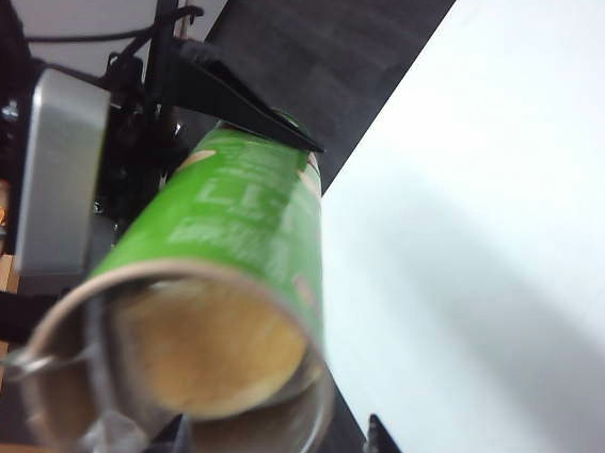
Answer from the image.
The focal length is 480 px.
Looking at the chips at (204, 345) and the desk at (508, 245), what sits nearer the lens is the chips.
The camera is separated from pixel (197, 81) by 23 cm.
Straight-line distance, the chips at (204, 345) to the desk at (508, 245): 33 cm.
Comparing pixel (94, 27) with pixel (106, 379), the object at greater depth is pixel (94, 27).
